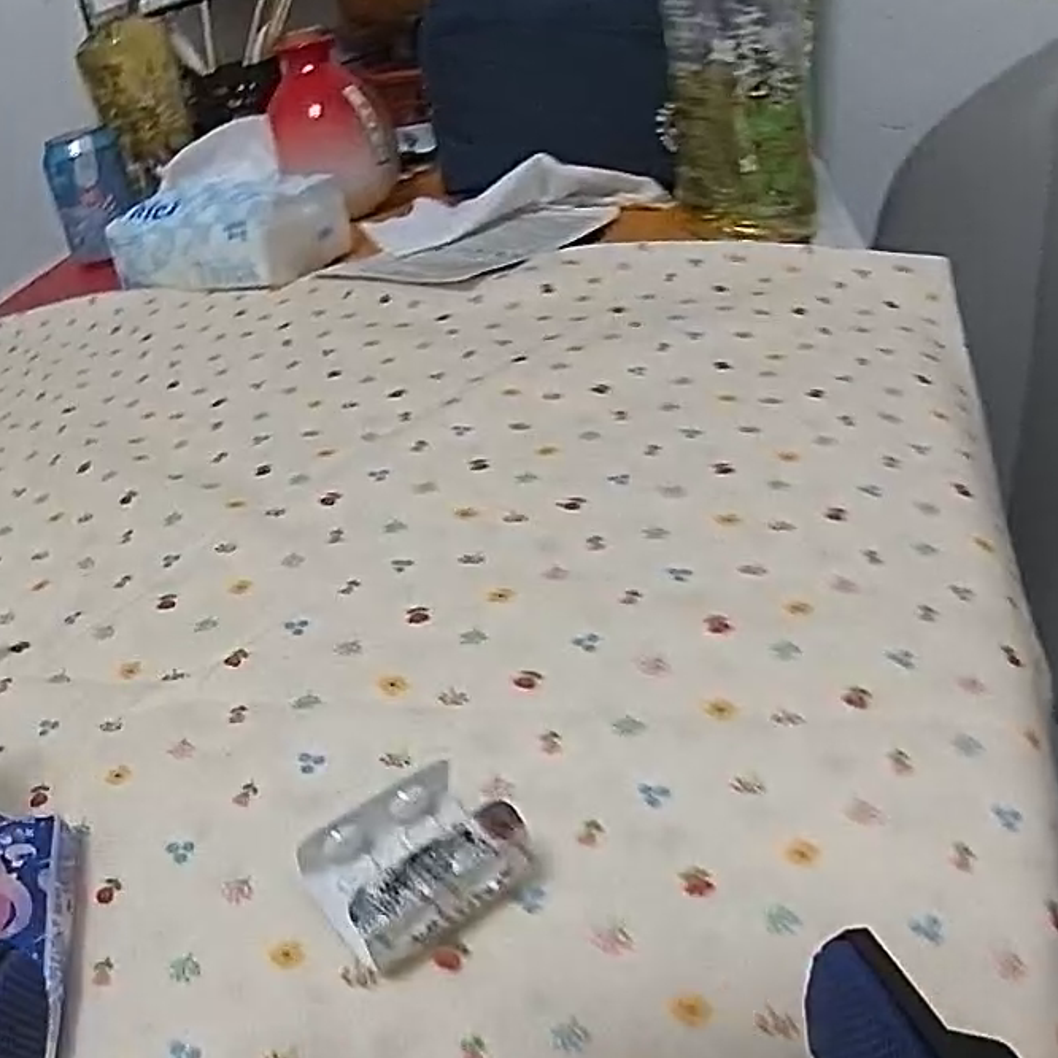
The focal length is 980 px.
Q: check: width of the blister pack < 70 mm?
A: yes
